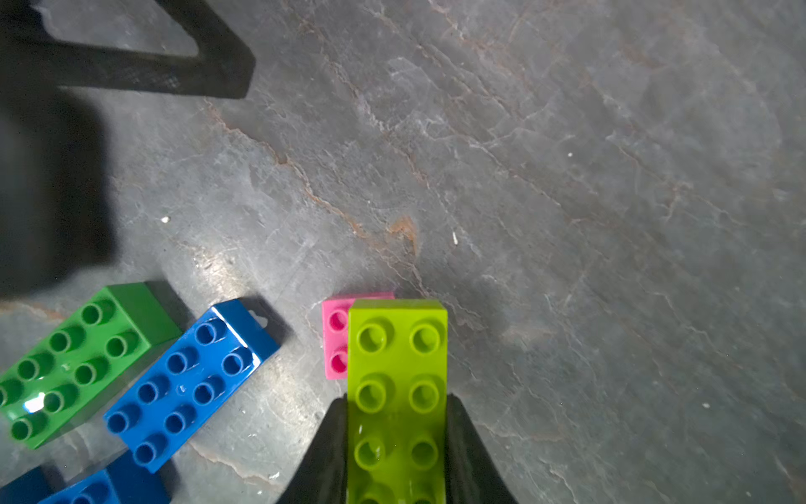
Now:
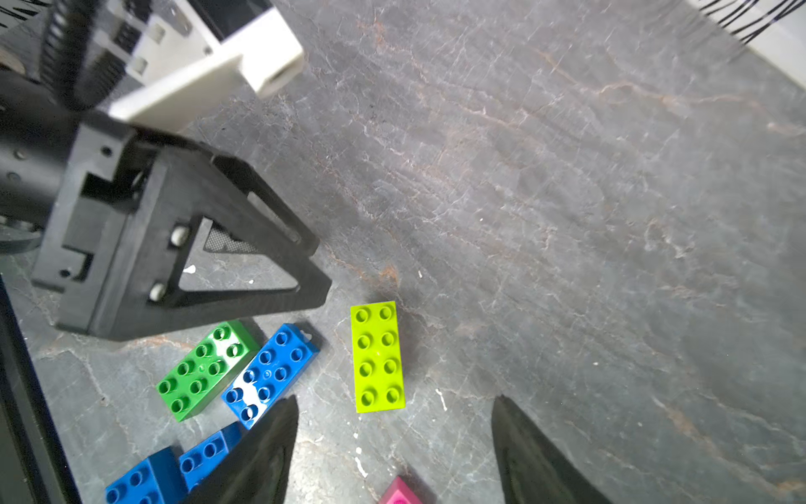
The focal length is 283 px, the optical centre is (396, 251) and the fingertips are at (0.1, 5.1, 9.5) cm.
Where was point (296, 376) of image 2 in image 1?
[233, 394]
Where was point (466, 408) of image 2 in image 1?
[502, 450]
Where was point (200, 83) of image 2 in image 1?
out of view
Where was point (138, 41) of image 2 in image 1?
out of view
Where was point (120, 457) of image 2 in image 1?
out of view
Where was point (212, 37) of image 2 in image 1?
out of view
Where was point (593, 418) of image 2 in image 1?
[685, 481]
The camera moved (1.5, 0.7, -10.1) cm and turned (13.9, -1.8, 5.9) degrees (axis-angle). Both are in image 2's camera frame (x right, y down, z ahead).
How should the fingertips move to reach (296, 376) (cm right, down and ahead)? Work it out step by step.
In image 1: (233, 394)
Lens distortion: small
Corrected for the turn = (233, 394) rotated by (-13.9, 1.8, -5.9) degrees = (238, 510)
Shift in y = 510 - 376 = 134 px
Pixels from centre = 510 - 251 = 259 px
Depth = (focal length · move down - pixels from centre · move ahead) / shift = (283 · 0.7 - 259 · (-10.1)) / 134 = (198.1 - (-2615.9)) / 134 = 2814 / 134 = 21.0 cm
Right of the camera ≈ -7.4 cm
Down from the camera ≈ 8.7 cm
From the fingertips = (right, down, depth) - fingertips = (-7.4, 8.7, 21.0) - (0.1, 5.1, 9.5) = (-7.5, 3.6, 11.5) cm
Would the fingertips close on that exact spot? no
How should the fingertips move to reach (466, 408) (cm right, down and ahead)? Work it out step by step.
In image 1: (502, 450)
Lens distortion: small
Corrected for the turn = (502, 450) rotated by (-13.9, 1.8, -5.9) degrees = (569, 564)
Shift in y = 564 - 408 = 156 px
Pixels from centre = 564 - 251 = 313 px
Depth = (focal length · move down - pixels from centre · move ahead) / shift = (283 · 0.7 - 313 · (-10.1)) / 156 = (198.1 - (-3161.3)) / 156 = 3359.4 / 156 = 21.5 cm
Right of the camera ≈ 5.4 cm
Down from the camera ≈ 11.1 cm
From the fingertips = (right, down, depth) - fingertips = (5.4, 11.1, 21.5) - (0.1, 5.1, 9.5) = (5.3, 6.0, 12.0) cm
Would the fingertips close on that exact spot? no
